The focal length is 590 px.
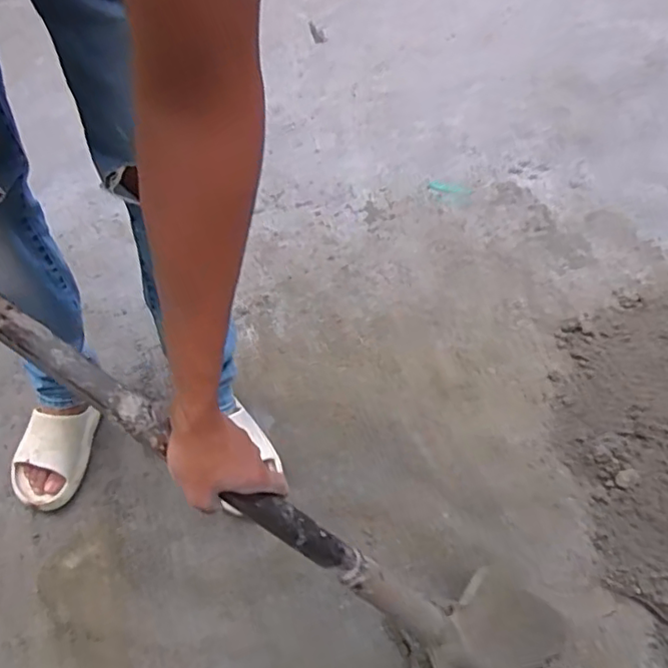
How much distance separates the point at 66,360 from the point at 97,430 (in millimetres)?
540

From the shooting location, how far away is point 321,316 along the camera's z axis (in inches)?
44.13

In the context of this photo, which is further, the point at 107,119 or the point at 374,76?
the point at 374,76

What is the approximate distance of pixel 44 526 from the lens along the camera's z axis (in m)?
0.82

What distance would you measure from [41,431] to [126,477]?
0.499 ft

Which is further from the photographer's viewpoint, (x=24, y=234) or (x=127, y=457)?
(x=127, y=457)

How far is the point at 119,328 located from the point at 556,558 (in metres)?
0.82

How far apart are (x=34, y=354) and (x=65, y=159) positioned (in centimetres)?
106.8

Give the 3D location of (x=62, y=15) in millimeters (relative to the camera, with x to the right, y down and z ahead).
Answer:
(-242, -280, 508)

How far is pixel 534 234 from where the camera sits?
4.191 feet

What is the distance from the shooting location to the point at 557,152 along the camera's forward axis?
1.46m

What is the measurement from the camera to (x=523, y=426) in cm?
100.8

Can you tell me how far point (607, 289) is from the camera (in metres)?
1.20

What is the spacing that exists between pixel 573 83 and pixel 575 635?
4.539 feet

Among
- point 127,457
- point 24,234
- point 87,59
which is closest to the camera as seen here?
point 87,59

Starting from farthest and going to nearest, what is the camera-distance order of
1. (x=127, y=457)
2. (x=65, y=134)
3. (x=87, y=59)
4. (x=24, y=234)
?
(x=65, y=134)
(x=127, y=457)
(x=24, y=234)
(x=87, y=59)

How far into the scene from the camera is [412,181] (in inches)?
53.50

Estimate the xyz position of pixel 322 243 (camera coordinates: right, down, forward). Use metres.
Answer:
(-0.033, -0.177, 1.218)

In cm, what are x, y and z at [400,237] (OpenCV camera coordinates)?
(12.0, -18.7, 123.5)

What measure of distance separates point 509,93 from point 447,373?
88.2cm

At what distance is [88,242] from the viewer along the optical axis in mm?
1172

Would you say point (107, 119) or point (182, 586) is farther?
point (182, 586)

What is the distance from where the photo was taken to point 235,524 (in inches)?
33.70
